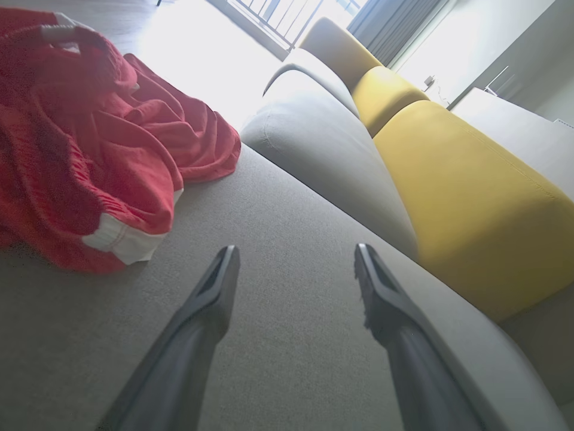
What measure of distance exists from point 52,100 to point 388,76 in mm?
2323

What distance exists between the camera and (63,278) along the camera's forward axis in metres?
0.18

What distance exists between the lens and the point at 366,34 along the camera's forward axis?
336.7 centimetres

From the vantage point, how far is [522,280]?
0.74 meters

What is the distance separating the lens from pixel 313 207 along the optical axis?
1.499 feet

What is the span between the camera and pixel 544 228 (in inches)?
26.92

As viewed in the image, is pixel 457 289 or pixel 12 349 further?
pixel 457 289

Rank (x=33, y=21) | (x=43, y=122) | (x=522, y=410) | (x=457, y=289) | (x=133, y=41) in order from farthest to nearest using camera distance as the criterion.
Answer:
1. (x=133, y=41)
2. (x=457, y=289)
3. (x=522, y=410)
4. (x=33, y=21)
5. (x=43, y=122)

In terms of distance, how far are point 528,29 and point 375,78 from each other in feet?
3.31

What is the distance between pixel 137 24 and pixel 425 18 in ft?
10.03

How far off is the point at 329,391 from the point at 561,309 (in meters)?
0.89

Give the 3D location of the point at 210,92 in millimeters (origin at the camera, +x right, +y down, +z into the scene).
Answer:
(-408, -655, 1592)

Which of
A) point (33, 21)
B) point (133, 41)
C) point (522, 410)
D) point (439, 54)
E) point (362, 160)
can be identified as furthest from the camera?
point (439, 54)

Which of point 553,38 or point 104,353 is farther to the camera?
point 553,38

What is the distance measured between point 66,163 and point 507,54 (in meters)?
2.21

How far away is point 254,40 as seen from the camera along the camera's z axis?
3.46m

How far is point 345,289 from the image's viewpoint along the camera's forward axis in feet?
1.13

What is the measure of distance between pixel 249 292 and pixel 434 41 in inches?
124.47

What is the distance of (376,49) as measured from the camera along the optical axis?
343.1 centimetres

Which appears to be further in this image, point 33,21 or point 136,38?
point 136,38

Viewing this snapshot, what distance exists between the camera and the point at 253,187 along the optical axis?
38.8 cm

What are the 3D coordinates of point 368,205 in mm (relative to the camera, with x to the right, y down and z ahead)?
(211, -27, 759)

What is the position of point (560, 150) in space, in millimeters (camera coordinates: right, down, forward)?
(1014, -243, 1031)
